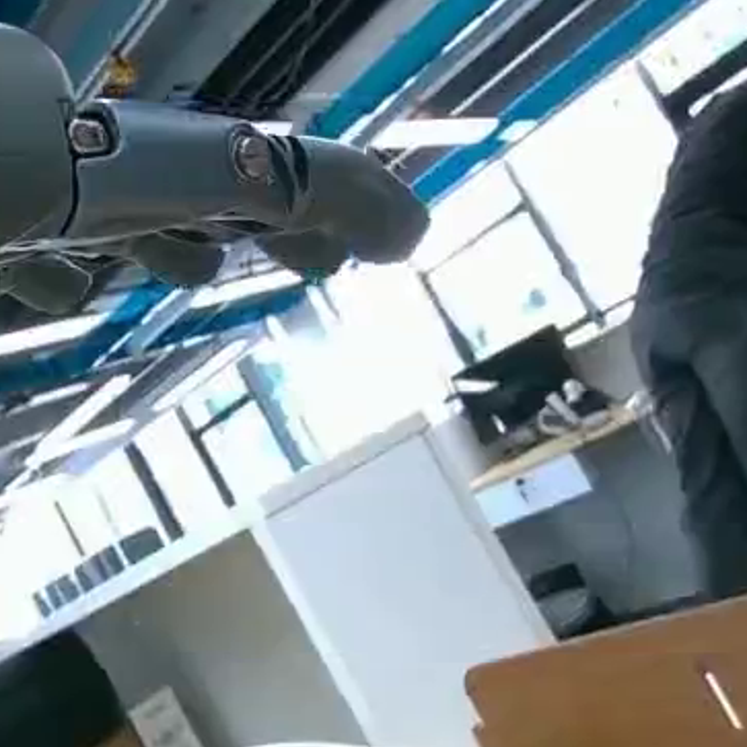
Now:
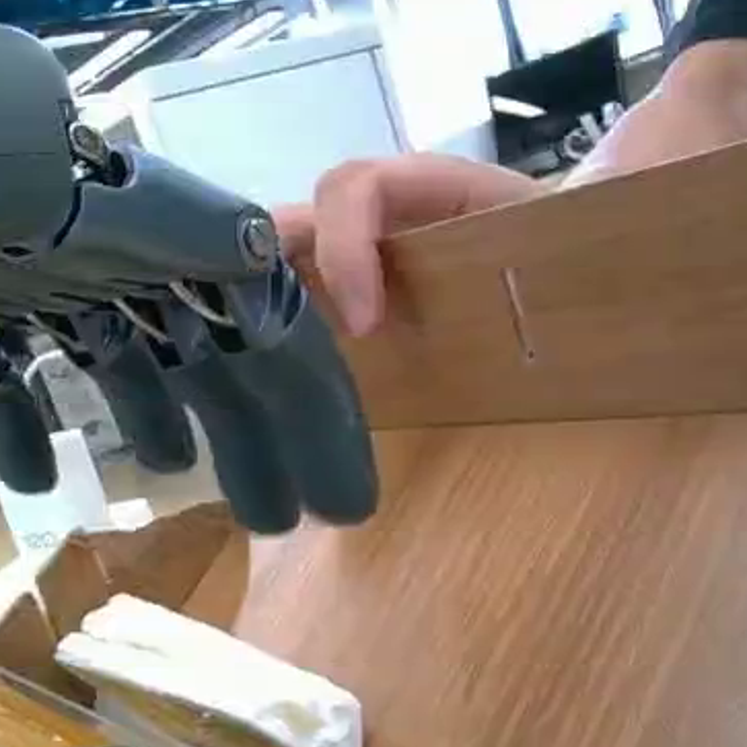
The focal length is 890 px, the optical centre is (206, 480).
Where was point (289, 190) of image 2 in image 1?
[388, 569]
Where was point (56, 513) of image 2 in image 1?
out of view
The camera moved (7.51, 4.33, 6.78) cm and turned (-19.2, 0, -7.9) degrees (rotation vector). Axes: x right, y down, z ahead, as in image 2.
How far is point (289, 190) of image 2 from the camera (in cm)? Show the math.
In image 1: (388, 569)
Lens distortion: small
Without the rotation = (388, 569) rotated by (19.2, 0, 7.9) degrees = (398, 293)
Parallax in x = 398 − 289 = 109 px
Pixels from centre = 398 − 206 = 192 px
Depth = (focal length × move right − pixels from centre × move ahead) ÷ parallax = (890 × 7.51 − 192 × 6.78) ÷ 109 = (6683.9 − 1301.76) ÷ 109 = 5382.14 ÷ 109 = 49.4 cm
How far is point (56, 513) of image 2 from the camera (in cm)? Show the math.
In image 1: out of view, so can't triangulate
Depth by eye ≈ 42.7 cm
